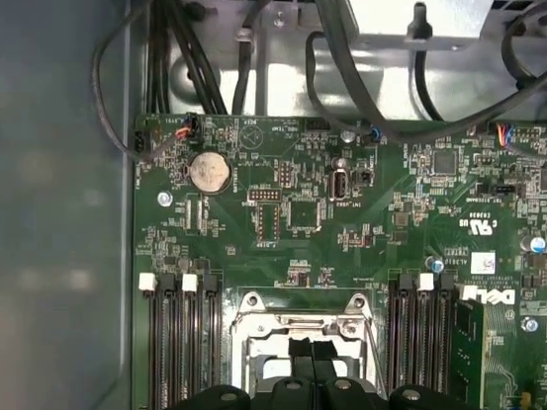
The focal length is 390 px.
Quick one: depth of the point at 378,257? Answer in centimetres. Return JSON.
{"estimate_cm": 20.7}
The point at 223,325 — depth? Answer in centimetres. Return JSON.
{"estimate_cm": 20.7}
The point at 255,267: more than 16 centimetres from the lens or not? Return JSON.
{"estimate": true}
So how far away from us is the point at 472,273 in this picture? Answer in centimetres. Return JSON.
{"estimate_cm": 20.5}
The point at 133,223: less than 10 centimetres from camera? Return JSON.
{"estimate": false}
